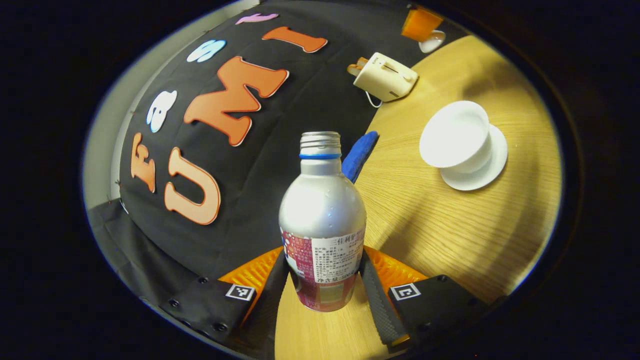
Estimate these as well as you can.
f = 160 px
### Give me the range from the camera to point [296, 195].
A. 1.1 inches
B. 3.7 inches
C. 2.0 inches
B

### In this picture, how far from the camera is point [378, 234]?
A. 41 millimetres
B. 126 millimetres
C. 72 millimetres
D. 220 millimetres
D

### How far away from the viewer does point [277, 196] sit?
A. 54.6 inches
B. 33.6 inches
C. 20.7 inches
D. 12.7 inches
C

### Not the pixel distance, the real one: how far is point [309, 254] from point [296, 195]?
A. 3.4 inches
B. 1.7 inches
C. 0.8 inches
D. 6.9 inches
B

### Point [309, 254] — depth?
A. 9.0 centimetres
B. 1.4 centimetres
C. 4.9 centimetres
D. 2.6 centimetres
A

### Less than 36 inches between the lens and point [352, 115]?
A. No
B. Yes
B

